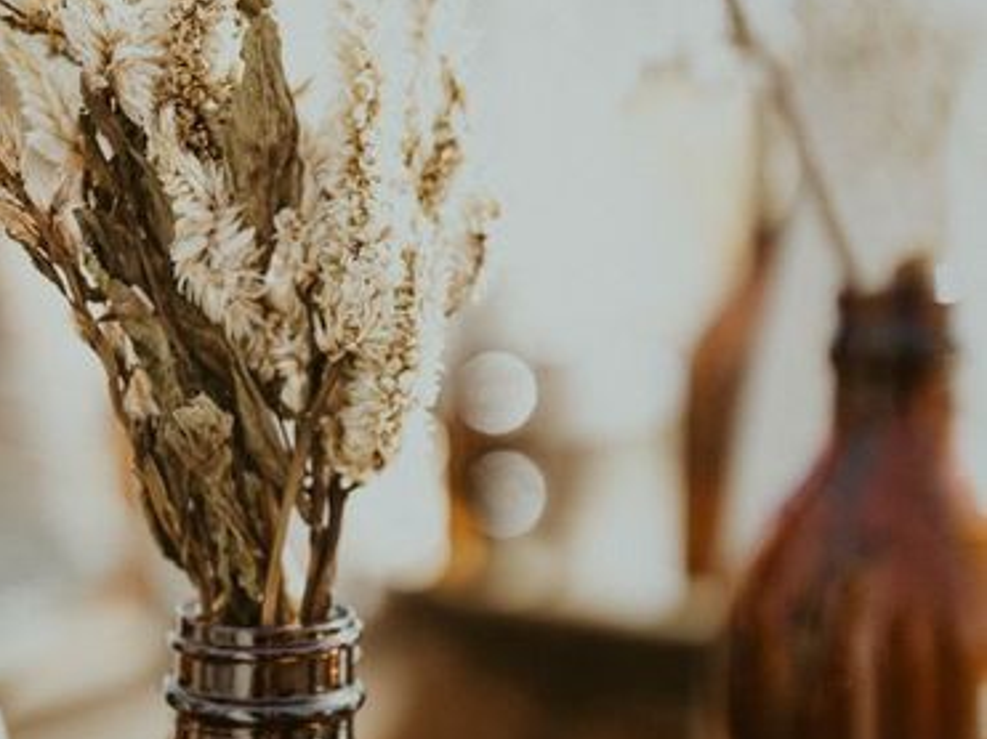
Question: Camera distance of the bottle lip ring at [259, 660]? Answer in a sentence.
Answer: The z-distance from the camera to the bottle lip ring at [259, 660] is 14.8 inches.

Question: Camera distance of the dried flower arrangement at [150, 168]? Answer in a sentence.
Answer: The z-distance from the camera to the dried flower arrangement at [150, 168] is 14.5 inches.

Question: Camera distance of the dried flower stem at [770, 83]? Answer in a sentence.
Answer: The z-distance from the camera to the dried flower stem at [770, 83] is 19.5 inches.

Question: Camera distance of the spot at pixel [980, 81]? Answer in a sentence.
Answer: The z-distance from the camera to the spot at pixel [980, 81] is 19.5 inches.

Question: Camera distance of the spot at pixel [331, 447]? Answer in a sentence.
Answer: The z-distance from the camera to the spot at pixel [331, 447] is 14.6 inches.

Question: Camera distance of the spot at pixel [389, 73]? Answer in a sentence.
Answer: The z-distance from the camera to the spot at pixel [389, 73] is 14.1 inches.

